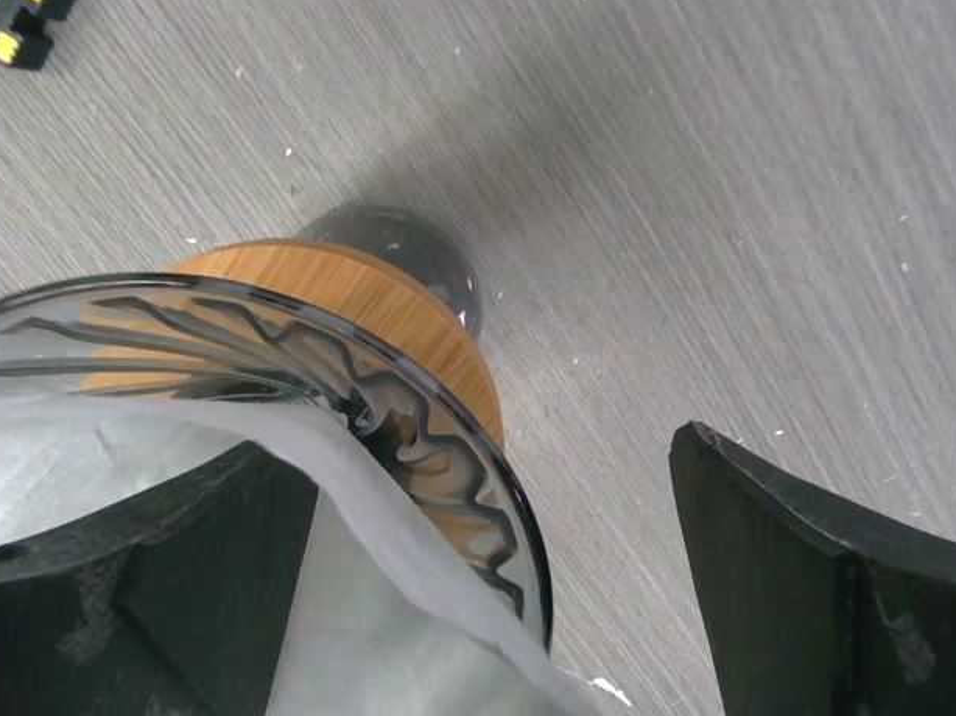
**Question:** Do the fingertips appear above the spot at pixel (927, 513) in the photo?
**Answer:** Yes

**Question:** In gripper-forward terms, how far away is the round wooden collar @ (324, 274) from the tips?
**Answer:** Roughly 2.3 centimetres

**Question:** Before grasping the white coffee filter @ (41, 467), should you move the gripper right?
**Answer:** No

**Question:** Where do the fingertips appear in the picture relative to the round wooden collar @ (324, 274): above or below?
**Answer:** Below

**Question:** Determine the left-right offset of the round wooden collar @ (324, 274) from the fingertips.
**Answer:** 3.6 centimetres to the left

